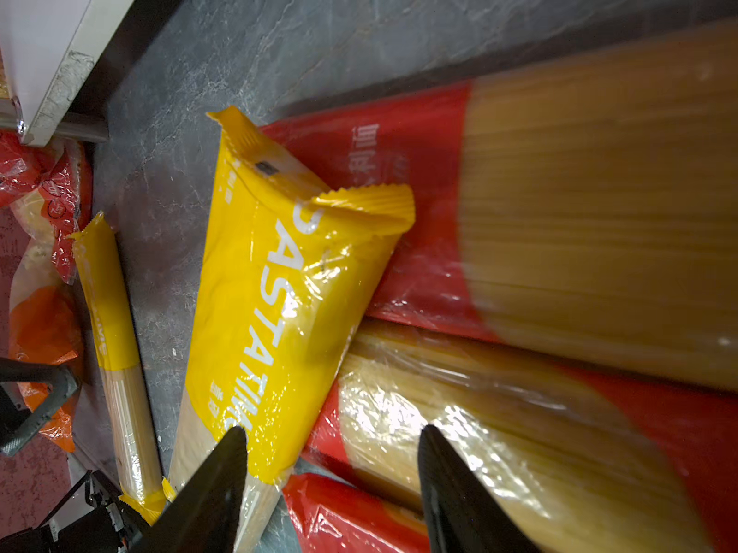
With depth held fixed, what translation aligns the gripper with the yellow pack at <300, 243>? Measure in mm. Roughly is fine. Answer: left by 7 mm, up by 49 mm
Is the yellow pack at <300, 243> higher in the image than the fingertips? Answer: yes
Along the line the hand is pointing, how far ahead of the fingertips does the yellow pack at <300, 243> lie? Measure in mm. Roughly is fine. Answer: 31 mm
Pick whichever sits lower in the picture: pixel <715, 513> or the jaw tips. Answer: pixel <715, 513>
